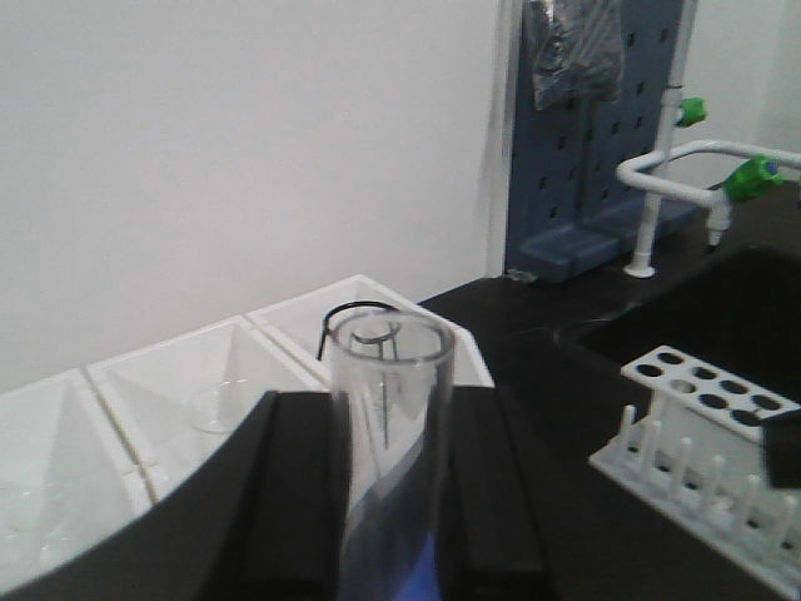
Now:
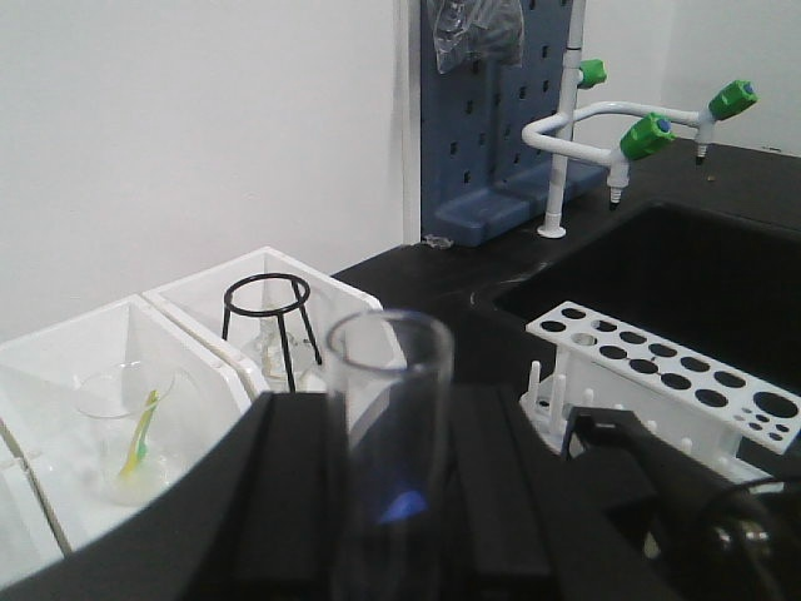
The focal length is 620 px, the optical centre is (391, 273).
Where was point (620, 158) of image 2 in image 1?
[722, 200]
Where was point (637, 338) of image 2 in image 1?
[739, 388]
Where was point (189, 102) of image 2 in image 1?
[297, 136]
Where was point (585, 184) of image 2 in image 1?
[675, 223]
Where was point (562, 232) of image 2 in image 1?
[651, 272]
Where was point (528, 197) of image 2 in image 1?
[617, 234]
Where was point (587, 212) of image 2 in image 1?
[678, 252]
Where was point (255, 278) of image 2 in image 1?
[351, 305]
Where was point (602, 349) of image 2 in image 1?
[701, 398]
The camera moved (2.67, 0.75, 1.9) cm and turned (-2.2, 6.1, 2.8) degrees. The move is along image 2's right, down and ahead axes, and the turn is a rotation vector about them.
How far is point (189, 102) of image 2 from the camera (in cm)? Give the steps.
Match in image 1: (297, 136)
Lens distortion: small
Corrected for the turn = (297, 136) rotated by (2.2, -6.1, -2.8) degrees = (219, 114)
Shift in x = 219 - 189 = 30 px
Pixels from centre = 219 - 391 = -172 px
Depth = (focal length * move right - pixels from centre * move ahead) / shift = (620 * 2.67 - (-172) * 1.9) / 30 = (1655.4 - (-326.8)) / 30 = 1982.2 / 30 = 66.1 cm
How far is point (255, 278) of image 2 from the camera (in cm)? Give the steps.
Match in image 1: (351, 305)
Lens distortion: small
Corrected for the turn = (351, 305) rotated by (2.2, -6.1, -2.8) degrees = (285, 285)
Shift in x = 285 - 255 = 30 px
Pixels from centre = 285 - 391 = -106 px
Depth = (focal length * move right - pixels from centre * move ahead) / shift = (620 * 2.67 - (-106) * 1.9) / 30 = (1655.4 - (-201.4)) / 30 = 1856.8 / 30 = 61.9 cm
